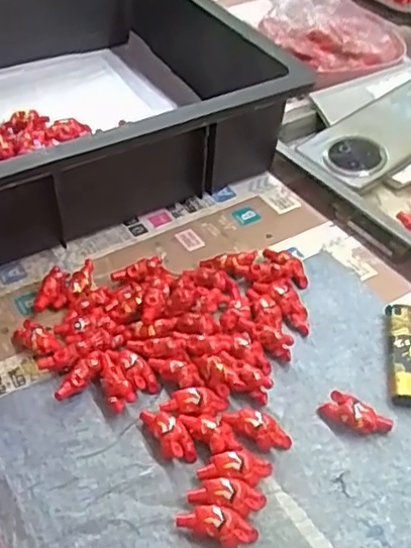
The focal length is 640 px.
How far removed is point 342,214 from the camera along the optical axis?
529 millimetres

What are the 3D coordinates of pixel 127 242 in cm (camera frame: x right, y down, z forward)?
(-6.2, -2.4, 50.9)

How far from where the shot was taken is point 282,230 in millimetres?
524

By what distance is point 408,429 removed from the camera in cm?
38.9

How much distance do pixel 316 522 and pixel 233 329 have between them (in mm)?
139

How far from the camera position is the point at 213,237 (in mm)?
516

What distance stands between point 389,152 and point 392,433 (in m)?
0.268

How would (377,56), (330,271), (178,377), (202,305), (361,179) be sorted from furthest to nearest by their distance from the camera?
(377,56), (361,179), (330,271), (202,305), (178,377)

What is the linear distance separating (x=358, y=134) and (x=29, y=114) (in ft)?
0.952

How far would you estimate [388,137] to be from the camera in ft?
1.889

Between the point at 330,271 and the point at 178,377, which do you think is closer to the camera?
the point at 178,377

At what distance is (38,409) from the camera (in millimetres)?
388

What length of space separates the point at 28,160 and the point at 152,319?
0.131 meters

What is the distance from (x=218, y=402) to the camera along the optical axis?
1.275 feet

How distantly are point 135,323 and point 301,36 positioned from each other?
379mm

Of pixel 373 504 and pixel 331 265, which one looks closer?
pixel 373 504

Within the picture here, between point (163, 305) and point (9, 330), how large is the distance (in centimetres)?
10.9

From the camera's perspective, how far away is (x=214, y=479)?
1.134 feet

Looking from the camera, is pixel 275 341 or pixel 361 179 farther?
pixel 361 179

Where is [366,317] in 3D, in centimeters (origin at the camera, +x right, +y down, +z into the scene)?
(11.2, 3.1, 45.3)

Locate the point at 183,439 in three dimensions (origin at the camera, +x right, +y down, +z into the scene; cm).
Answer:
(-1.3, 9.7, 36.5)

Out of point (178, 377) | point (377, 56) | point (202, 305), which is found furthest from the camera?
point (377, 56)

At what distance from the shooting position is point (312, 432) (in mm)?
386
